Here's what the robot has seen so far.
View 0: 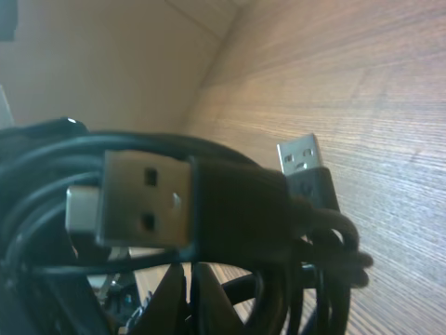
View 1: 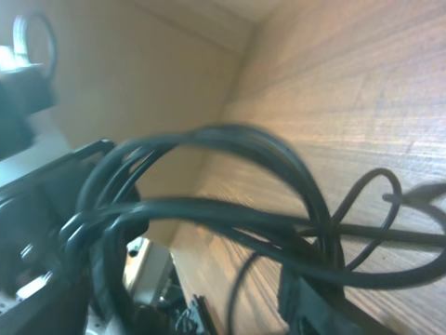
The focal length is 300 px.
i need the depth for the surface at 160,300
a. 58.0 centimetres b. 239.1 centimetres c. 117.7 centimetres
b
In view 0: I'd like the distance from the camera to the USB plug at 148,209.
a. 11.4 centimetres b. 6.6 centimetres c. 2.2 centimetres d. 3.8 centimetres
b
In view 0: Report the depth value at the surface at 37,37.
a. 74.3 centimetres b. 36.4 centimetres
a
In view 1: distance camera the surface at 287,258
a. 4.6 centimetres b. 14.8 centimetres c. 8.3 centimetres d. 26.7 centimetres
c
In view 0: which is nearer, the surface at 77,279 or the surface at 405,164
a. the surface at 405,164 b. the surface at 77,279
b
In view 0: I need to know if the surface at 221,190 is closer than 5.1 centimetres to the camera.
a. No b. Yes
a
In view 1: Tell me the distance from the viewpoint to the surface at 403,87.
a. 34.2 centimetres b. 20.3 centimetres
a
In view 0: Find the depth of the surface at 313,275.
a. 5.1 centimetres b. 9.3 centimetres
b
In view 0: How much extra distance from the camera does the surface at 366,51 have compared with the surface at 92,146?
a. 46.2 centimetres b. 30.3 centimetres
b
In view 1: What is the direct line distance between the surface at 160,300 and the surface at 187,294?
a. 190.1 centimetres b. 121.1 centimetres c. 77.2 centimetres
a
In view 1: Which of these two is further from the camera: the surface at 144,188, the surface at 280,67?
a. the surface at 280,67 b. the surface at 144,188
b
